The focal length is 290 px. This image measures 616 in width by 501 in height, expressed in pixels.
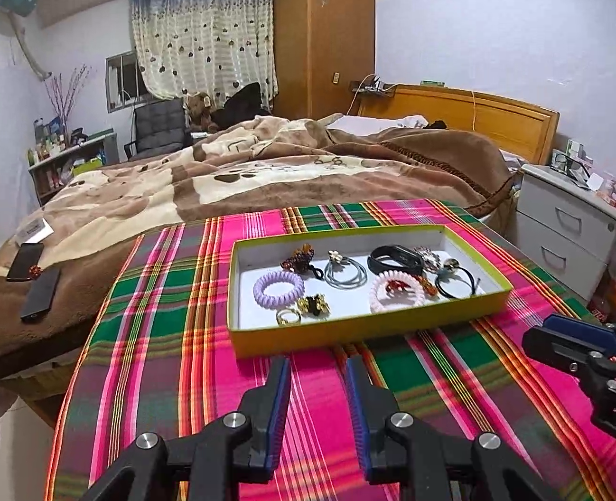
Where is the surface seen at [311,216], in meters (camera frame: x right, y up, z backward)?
(0.005, 0.055, -0.471)

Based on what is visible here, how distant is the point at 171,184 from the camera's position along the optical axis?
2.750ft

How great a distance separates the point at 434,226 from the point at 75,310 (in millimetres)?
592

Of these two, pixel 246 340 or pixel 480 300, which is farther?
pixel 480 300

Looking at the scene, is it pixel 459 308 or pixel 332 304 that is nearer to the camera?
pixel 459 308

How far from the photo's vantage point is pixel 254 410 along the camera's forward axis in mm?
77

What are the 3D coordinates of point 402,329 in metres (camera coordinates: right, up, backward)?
(0.082, -0.068, -0.238)

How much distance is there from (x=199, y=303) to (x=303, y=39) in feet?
7.085

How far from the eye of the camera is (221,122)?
2.176 meters

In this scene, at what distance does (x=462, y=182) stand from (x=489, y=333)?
70.8cm

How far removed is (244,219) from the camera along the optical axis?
467 mm

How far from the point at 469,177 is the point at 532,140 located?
1.768 ft

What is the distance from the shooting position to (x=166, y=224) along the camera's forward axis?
61.6cm

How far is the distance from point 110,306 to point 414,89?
190.9cm

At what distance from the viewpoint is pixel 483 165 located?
82.2 centimetres

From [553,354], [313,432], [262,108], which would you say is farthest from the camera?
[262,108]

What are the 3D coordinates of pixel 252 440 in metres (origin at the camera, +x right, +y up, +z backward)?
(-0.016, -0.050, -0.065)

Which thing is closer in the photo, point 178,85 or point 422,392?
point 422,392

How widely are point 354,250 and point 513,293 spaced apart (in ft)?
0.690

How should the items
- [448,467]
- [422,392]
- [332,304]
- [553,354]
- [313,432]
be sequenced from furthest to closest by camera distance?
[332,304]
[422,392]
[313,432]
[553,354]
[448,467]

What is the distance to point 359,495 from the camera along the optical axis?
12.4 centimetres

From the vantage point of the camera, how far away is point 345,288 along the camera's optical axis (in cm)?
30.0

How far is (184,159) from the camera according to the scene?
113.2 cm
